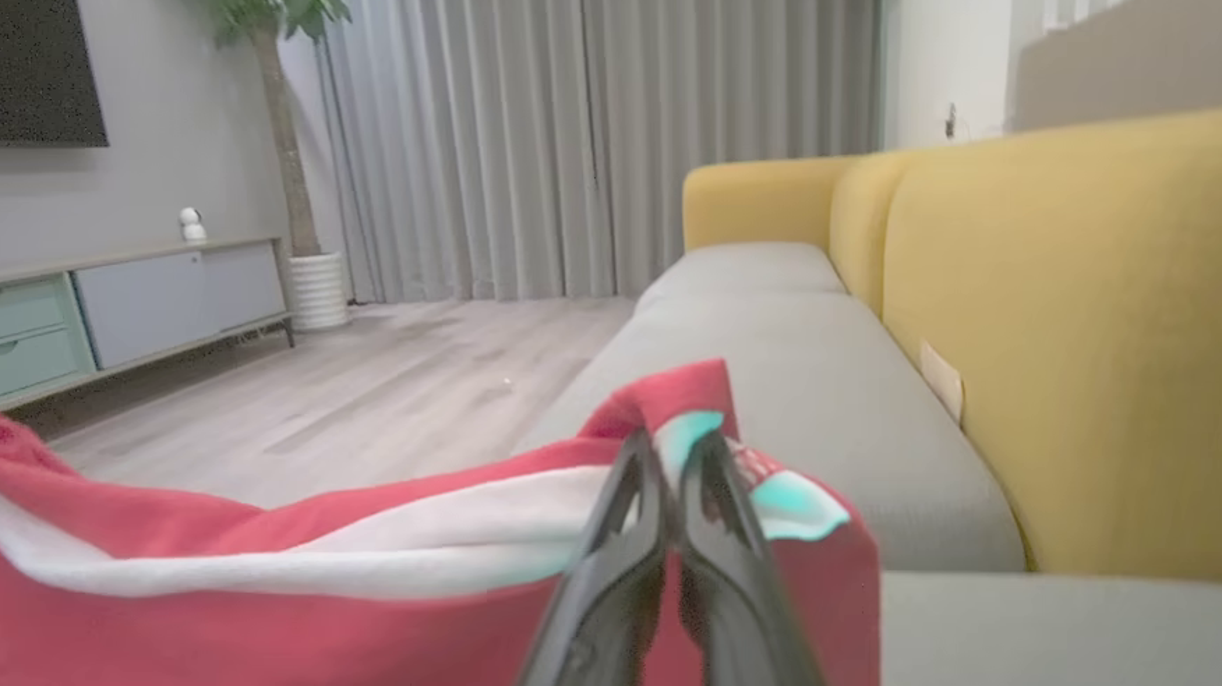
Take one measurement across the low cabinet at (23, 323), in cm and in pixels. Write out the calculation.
Physical size ≈ 36.6 cm
Edge pixels: (16, 271), (34, 400)
Apparent size = √((34 − 16)² + (400 − 271)²) = 130 px
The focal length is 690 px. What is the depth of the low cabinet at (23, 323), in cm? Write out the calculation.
Depth = focal length × physical size ÷ apparent size = 690 × 36.6 ÷ 130 = 194.3 cm
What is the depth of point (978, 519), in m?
0.65
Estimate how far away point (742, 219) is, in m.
2.85
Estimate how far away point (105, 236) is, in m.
2.52
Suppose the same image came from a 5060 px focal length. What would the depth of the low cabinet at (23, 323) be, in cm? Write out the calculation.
Depth = focal length × physical size ÷ apparent size = 5060 × 36.6 ÷ 130 = 1424.6 cm
